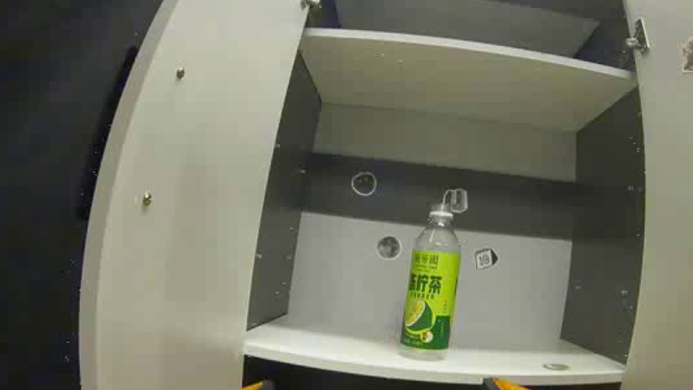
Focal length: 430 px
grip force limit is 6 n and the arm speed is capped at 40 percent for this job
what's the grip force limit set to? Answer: 6 n
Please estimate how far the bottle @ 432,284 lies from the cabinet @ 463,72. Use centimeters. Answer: My estimate is 33.9 cm.
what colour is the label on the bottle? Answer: green and yellow-green
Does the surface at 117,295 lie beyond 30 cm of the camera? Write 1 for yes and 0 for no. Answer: 0
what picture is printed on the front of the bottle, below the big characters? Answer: it has a picture of a cut lemon or lime on it.
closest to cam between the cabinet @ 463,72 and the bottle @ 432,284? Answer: The nearer one is the bottle.
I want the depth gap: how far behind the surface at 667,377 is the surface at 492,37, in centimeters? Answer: Something like 38.9 cm.
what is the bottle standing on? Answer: the white shelf in the cabinet
